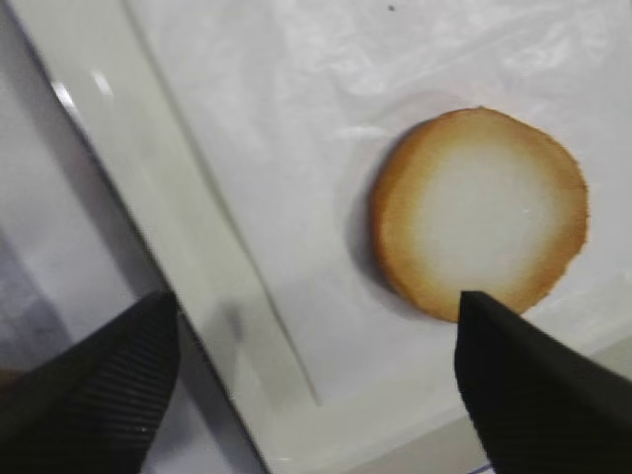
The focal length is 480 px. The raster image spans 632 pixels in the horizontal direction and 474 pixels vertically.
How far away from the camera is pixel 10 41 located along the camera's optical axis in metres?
0.17

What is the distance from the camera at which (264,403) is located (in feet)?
0.73

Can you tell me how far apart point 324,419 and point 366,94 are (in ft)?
0.50

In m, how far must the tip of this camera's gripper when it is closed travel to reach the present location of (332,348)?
0.11

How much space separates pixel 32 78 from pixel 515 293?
0.22 m

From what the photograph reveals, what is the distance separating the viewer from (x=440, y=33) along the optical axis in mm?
201

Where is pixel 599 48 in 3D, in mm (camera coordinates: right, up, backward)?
(126, 74, -217)

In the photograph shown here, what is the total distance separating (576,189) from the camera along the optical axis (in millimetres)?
212

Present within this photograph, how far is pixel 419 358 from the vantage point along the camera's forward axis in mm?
237

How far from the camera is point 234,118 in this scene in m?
0.19

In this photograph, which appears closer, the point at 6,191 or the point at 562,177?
the point at 6,191

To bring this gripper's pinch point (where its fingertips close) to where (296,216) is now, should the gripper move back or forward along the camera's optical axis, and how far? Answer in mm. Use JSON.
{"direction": "forward", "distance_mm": 87}

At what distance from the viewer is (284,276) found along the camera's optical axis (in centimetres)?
21.4

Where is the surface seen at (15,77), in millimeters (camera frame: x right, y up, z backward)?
(-110, 50, -177)

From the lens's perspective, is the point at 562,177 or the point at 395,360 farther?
the point at 395,360

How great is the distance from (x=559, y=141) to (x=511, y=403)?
0.17m

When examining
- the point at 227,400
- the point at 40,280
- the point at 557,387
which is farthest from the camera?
the point at 227,400

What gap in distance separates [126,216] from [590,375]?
0.565 feet

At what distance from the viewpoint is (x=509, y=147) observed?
20.1cm

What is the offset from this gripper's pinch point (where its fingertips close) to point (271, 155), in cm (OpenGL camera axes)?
(-2.0, 5.2, -7.9)

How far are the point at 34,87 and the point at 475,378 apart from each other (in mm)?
177

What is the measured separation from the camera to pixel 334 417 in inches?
9.25

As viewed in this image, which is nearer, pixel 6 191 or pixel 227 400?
pixel 6 191

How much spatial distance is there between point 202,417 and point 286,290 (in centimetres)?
7.2

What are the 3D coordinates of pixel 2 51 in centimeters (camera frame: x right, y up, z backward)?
(-11.3, 5.8, -17.5)

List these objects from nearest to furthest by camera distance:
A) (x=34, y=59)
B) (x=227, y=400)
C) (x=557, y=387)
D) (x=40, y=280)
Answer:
(x=557, y=387) → (x=34, y=59) → (x=40, y=280) → (x=227, y=400)

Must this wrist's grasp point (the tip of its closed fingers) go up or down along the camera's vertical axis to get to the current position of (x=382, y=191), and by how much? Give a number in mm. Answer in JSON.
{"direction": "up", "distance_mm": 38}
